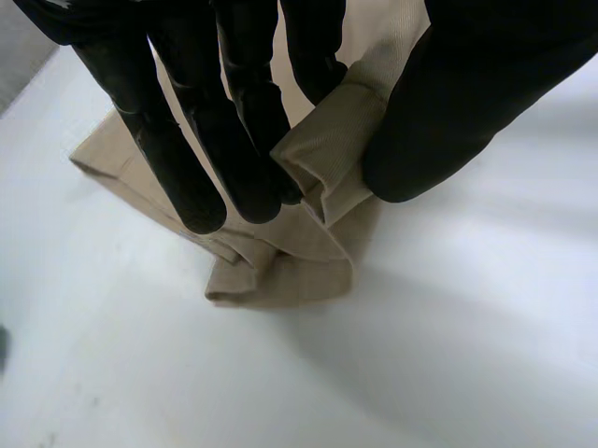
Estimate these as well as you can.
Q: Checking: how far is point (216, 345) from my camera right now? Report lengths in millimetres. No need to be exact. Digits only.
A: 233
Q: Point (579, 351) vs point (231, 301): is the first one farther from the camera? Reply YES or NO.
A: NO
Q: Could you work out the distance between point (192, 284) and point (504, 282)? Report lengths in millimetres. No need to be exact. Digits only.
A: 197
Q: Find the distance between point (387, 413) and the camera. Report lengths in millimetres. No need to be exact. Digits only.
A: 181
Q: does point (504, 282) sit further than 100 millimeters away from the lens
Reply YES or NO.
A: YES
